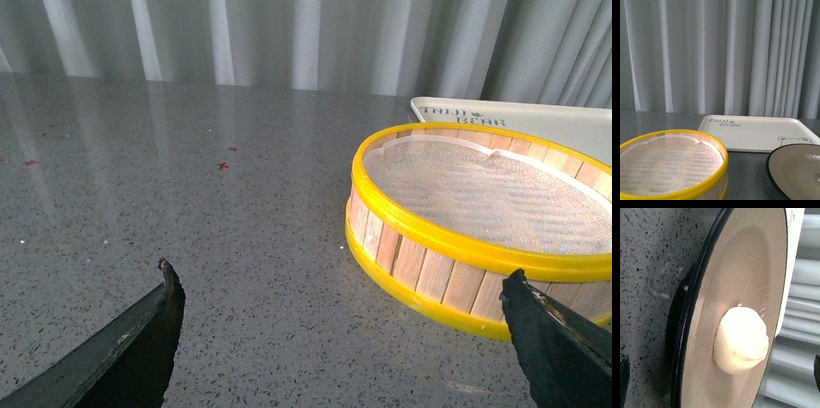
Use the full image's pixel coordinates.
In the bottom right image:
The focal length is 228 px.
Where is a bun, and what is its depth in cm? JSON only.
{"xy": [742, 337], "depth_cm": 17.2}
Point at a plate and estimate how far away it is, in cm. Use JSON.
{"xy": [744, 256], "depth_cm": 20.0}
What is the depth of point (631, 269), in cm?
12.4
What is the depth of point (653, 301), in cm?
14.6
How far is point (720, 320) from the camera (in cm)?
18.6
